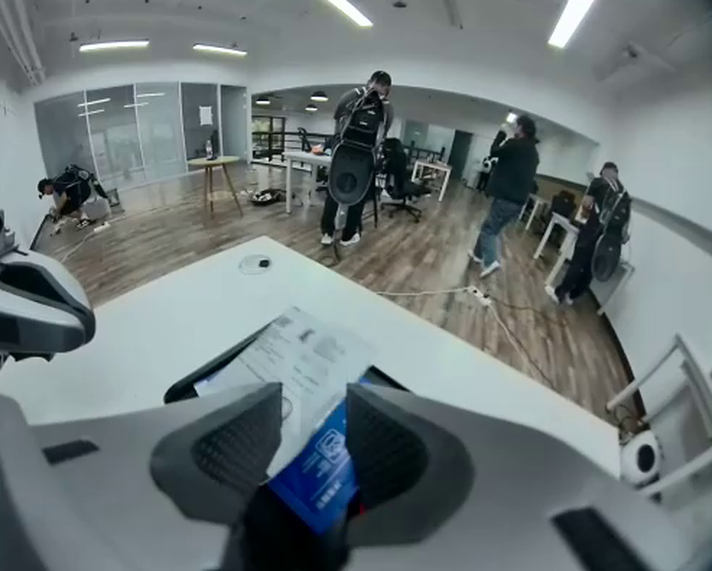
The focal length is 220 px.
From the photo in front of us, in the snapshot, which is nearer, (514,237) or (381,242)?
(381,242)

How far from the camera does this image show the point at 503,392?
0.828 feet

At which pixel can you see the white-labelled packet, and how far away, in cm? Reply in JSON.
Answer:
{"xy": [298, 359], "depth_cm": 14.7}

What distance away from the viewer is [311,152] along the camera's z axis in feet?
7.704

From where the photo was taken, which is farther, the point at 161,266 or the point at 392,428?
the point at 161,266

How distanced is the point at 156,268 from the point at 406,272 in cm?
216.0

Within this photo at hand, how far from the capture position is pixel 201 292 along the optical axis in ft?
0.965

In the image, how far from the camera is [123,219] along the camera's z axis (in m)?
1.896

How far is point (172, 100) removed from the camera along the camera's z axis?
2.686 metres

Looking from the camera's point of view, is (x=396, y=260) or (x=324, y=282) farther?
(x=396, y=260)

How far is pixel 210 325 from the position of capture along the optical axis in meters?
0.251

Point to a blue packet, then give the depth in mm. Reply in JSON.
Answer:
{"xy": [322, 474], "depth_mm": 102}

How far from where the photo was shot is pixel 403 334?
0.308m

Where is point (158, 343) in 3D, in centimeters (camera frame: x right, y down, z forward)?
(-25.0, 7.9, 20.7)

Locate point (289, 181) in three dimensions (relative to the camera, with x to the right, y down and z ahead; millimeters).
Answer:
(-798, -1305, 2452)

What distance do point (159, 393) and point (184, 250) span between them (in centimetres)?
202.8

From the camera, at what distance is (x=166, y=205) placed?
236.2 centimetres

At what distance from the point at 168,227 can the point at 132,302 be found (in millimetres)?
2535

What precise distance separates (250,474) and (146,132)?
576.9cm
